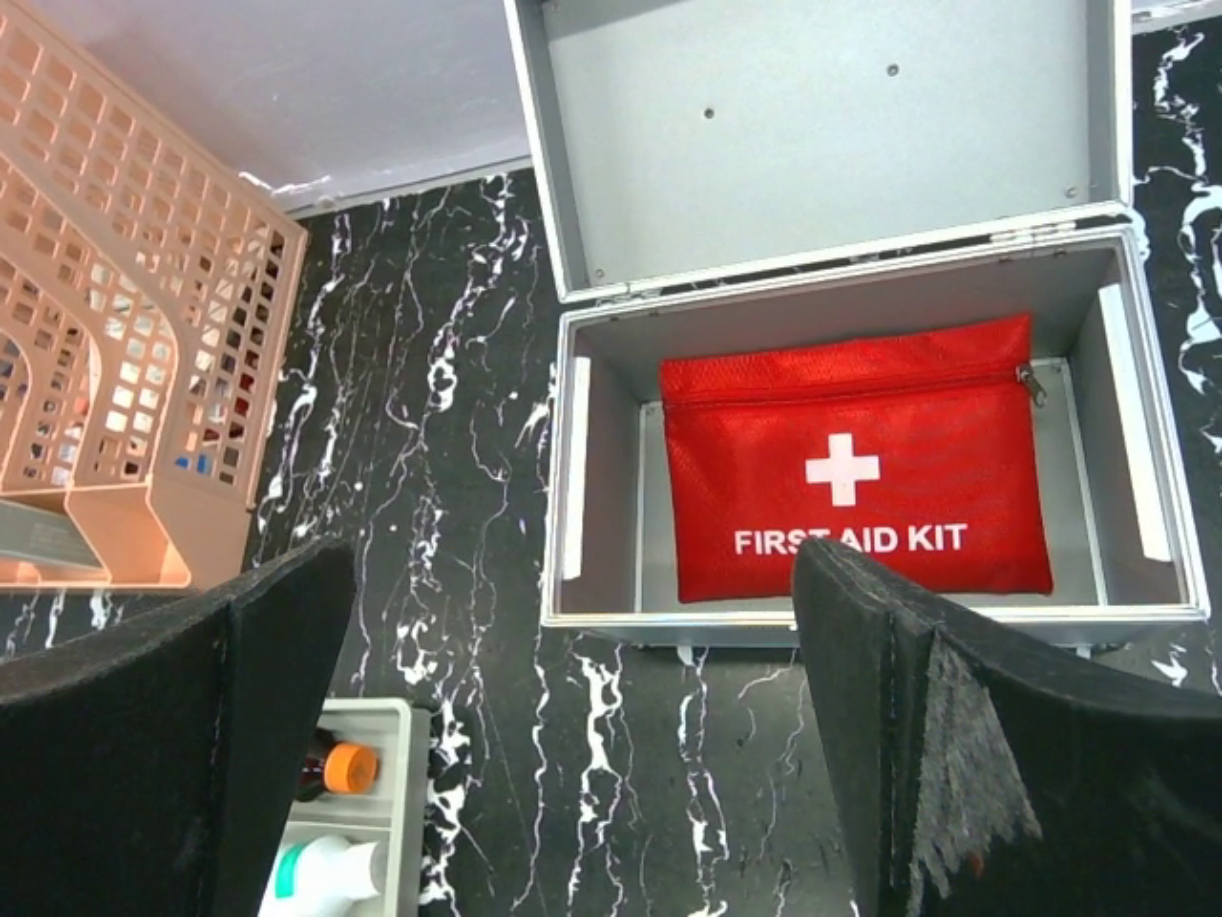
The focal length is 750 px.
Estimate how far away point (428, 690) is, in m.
0.482
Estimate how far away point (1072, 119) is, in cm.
32.8
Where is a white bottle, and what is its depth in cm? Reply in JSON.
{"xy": [329, 874], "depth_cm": 42.5}
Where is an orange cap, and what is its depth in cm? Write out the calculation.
Position in the image: (350, 768)
Edge pixels: (325, 767), (377, 767)
Span in the image = 377 − 325 = 52 px
Physical span ≈ 3.1 cm
Distance from the camera = focal length × physical span ÷ span in the image = 750 × 3.1 ÷ 52 = 44.7 cm
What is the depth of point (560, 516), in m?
0.355
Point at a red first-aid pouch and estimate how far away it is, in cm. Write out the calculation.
Position in the image: (888, 447)
Edge pixels: (673, 485), (1033, 454)
Span in the image = √((1033 − 673)² + (485 − 454)²) = 361 px
Physical span ≈ 17.9 cm
Distance from the camera = focal length × physical span ÷ span in the image = 750 × 17.9 ÷ 361 = 37.2 cm
